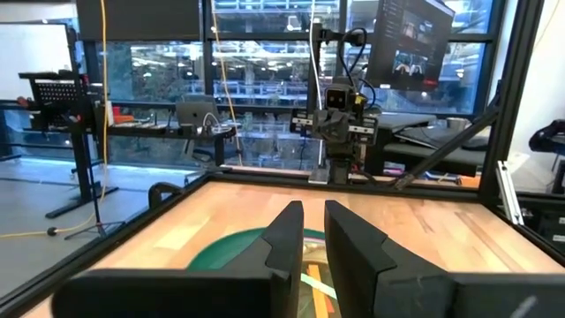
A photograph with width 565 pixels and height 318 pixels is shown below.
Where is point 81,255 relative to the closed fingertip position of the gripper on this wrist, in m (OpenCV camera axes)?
(-0.318, 0.123, 0.318)

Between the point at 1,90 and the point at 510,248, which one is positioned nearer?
the point at 510,248

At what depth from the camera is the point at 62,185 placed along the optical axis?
9.948 ft

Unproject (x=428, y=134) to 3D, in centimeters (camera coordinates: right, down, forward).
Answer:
(56.9, -10.8, 112.9)

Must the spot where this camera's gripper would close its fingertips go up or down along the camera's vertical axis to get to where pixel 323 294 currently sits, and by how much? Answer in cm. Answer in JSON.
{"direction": "down", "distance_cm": 13.6}

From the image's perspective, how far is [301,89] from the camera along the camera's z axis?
11.371ft

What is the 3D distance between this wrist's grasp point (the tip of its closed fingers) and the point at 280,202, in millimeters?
573

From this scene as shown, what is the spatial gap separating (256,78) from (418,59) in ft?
8.376

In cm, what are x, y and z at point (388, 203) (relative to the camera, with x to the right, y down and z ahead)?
(25.1, 10.1, 69.1)

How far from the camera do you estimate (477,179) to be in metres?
0.867

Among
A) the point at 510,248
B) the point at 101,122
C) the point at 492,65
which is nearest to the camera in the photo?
the point at 510,248

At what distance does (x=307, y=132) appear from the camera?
62.3cm

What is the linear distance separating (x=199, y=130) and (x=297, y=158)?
1.708 meters

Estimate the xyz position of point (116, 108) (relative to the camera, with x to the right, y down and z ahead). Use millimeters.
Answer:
(-1581, -502, 2652)

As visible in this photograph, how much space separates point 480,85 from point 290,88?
217.0 cm

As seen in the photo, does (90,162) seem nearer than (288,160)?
Yes

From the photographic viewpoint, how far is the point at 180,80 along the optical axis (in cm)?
359.5

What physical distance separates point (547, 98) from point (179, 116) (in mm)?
3552

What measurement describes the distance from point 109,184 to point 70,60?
1.446 meters

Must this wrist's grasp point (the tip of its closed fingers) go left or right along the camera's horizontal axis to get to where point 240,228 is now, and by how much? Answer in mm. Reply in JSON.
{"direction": "left", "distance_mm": 95}

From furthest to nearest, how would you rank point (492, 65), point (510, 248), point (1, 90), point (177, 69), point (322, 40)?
point (177, 69) → point (492, 65) → point (1, 90) → point (322, 40) → point (510, 248)

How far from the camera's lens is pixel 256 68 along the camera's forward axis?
3483 mm

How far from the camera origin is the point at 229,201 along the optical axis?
67.3 cm

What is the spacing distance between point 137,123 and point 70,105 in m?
0.443

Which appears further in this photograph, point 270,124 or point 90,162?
point 270,124

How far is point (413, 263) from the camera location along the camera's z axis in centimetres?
6.1

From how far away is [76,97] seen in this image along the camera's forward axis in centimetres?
201.1
